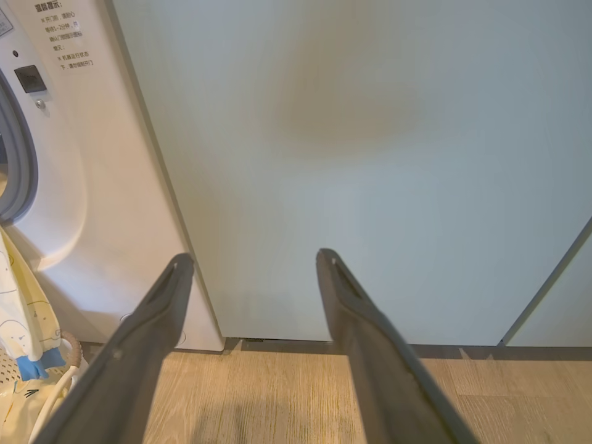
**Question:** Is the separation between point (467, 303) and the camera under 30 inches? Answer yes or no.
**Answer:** Yes

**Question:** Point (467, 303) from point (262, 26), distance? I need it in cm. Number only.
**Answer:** 40.0

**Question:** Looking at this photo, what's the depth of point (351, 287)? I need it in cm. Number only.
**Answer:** 9.0

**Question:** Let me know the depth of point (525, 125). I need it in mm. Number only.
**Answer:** 259

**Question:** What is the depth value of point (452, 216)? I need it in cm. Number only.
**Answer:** 31.9

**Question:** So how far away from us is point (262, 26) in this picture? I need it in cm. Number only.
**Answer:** 20.6

